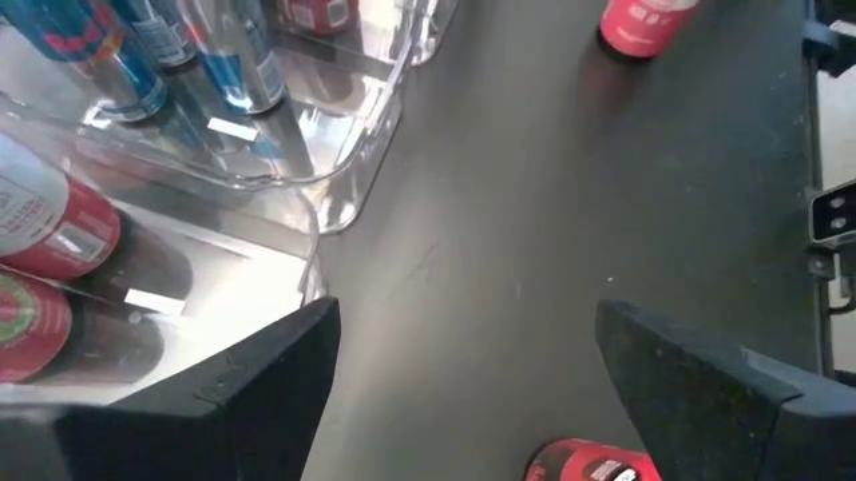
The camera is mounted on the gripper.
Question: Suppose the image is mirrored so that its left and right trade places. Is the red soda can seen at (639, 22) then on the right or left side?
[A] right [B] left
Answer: [B]

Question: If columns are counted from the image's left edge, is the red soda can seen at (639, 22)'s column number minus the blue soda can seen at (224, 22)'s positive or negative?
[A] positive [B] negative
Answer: [A]

